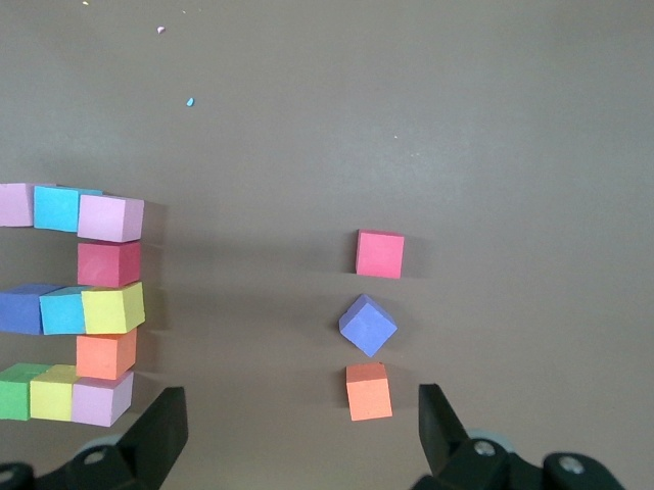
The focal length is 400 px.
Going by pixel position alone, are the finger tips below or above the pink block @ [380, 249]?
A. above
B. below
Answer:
B
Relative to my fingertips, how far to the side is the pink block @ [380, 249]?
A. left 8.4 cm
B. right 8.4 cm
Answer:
B
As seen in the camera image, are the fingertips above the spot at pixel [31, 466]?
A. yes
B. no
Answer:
A
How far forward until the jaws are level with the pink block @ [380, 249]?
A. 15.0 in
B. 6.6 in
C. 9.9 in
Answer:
A
